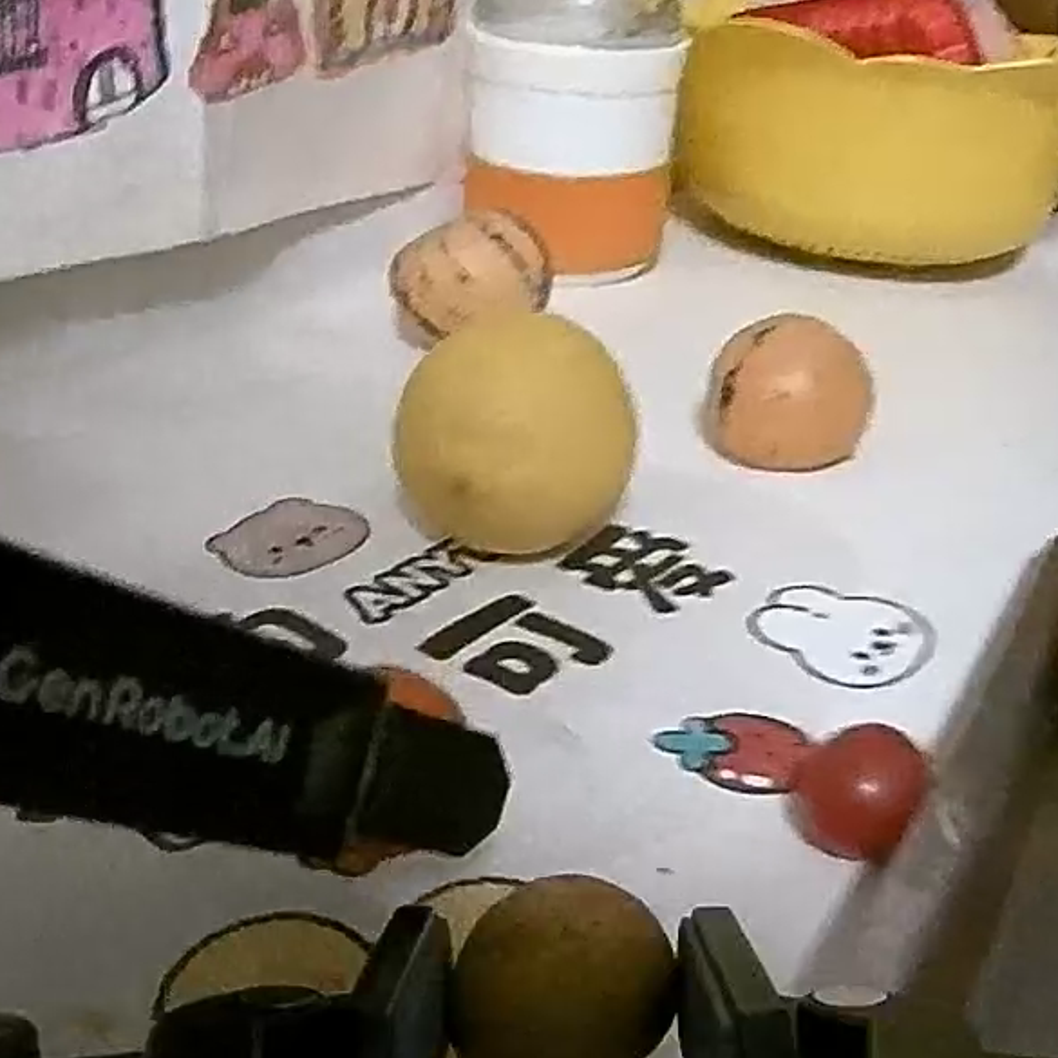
the dull olive-brown round fruit at [563, 991] depth from viewpoint (cm): 12.9
width (the tan round fruit at [512, 453]) (cm): 5.5
range the dull olive-brown round fruit at [563, 991] to the tan round fruit at [512, 453] (cm): 18.1
